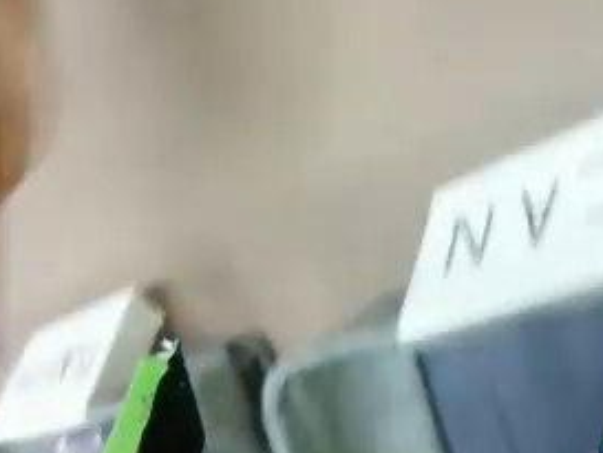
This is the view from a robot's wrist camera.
I'd like the distance from the camera to the point at (487, 49).
Options: 40.3 cm | 61.6 cm
=> 40.3 cm
Tell me the distance from the viewpoint to the point at (365, 425).
Options: 94.1 cm | 44.1 cm
=> 44.1 cm
Which is closer: the point at (292, 241), the point at (491, 248)?
Options: the point at (292, 241) | the point at (491, 248)
=> the point at (491, 248)
